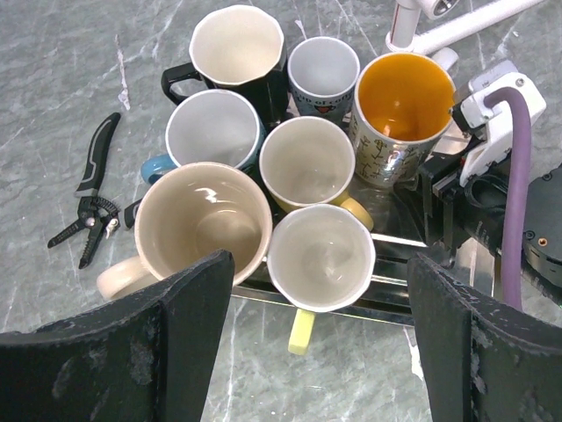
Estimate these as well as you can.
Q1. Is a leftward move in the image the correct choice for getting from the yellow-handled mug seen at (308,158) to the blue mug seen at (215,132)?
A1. yes

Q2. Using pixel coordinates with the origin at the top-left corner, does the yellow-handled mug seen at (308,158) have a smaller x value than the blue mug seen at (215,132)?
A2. no

